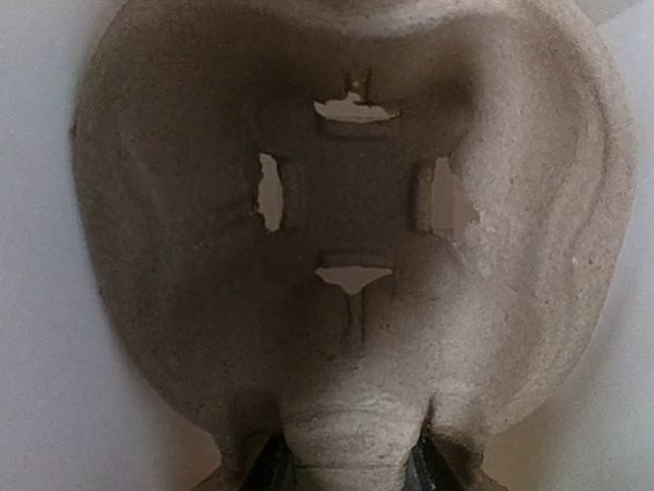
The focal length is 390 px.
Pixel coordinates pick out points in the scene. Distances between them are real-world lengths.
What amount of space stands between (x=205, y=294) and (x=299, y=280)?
0.95 inches

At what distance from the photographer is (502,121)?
0.240 ft

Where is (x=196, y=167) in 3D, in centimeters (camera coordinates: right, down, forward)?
(-2.8, -1.7, 8.1)

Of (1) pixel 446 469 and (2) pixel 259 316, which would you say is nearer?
(1) pixel 446 469

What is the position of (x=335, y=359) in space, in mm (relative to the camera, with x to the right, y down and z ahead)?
(2, 26, 87)

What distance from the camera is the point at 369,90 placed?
8.1 centimetres

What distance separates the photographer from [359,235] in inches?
3.87

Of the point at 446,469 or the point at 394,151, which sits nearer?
the point at 446,469

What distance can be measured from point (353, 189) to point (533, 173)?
0.141ft

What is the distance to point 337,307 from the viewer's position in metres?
0.094

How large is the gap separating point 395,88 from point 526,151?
31mm

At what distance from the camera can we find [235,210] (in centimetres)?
9.1

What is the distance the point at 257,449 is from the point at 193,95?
0.080 m

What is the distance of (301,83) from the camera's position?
0.266 feet

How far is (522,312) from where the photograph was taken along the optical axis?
8.0 cm

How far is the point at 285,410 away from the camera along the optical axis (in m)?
0.083

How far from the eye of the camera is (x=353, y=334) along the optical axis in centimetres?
8.9

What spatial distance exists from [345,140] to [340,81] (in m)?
0.017

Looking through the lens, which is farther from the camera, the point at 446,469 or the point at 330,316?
the point at 330,316

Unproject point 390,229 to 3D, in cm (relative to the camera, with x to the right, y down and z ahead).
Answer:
(1.6, -0.4, 9.7)

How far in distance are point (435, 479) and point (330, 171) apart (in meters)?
0.074
